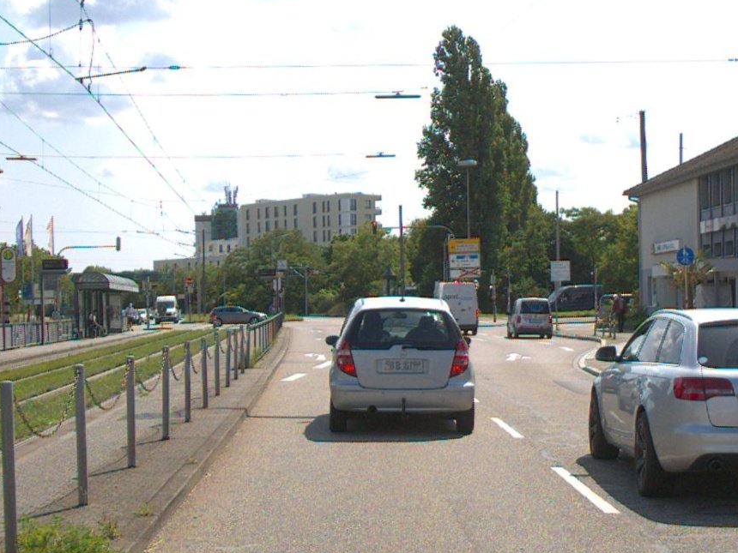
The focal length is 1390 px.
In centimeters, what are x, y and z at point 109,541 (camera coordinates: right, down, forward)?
(-141, 138, 758)

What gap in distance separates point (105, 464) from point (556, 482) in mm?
3917

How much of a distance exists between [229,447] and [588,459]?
3668 mm

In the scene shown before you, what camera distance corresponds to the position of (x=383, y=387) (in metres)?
16.0

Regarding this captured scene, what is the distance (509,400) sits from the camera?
2237cm

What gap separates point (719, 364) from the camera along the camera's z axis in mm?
10066

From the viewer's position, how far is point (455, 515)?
981 centimetres

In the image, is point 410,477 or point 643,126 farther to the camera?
point 643,126

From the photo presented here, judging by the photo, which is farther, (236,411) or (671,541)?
(236,411)

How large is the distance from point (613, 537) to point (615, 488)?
105 inches

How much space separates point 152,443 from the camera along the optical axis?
13.8 meters

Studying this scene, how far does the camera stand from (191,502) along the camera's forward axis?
409 inches

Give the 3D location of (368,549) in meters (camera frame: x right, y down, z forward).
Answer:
(0.00, 1.61, 8.56)

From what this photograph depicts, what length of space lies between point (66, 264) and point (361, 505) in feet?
158

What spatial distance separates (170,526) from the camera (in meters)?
9.42

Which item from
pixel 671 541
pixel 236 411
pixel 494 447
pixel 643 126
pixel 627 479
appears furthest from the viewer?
pixel 643 126

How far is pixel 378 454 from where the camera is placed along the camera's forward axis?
14.1m

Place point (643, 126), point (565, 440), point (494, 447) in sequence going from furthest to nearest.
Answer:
point (643, 126), point (565, 440), point (494, 447)

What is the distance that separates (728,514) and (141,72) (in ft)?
55.8

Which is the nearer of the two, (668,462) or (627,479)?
(668,462)

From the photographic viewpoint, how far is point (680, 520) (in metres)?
9.81

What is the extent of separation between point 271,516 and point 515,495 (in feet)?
7.12

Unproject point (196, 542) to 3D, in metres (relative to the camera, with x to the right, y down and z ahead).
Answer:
(-1.09, 1.59, 8.72)
